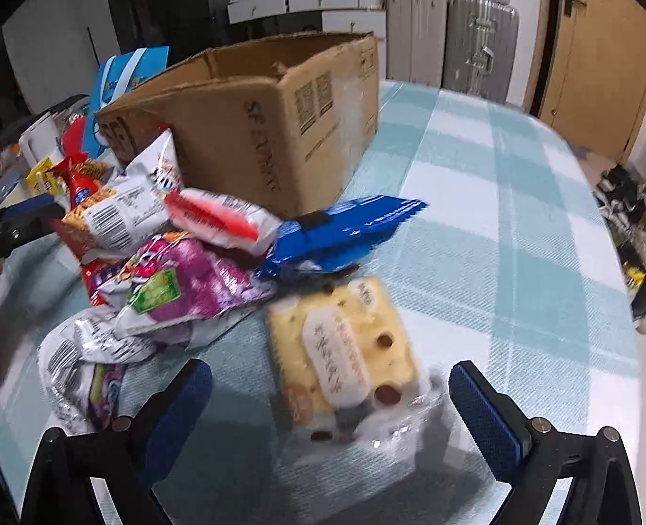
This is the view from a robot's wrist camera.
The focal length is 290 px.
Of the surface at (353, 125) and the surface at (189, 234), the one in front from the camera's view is the surface at (189, 234).
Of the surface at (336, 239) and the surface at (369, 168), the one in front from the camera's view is the surface at (336, 239).
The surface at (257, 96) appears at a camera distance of 9.6 centimetres.
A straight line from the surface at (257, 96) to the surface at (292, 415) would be 12.9 centimetres long.
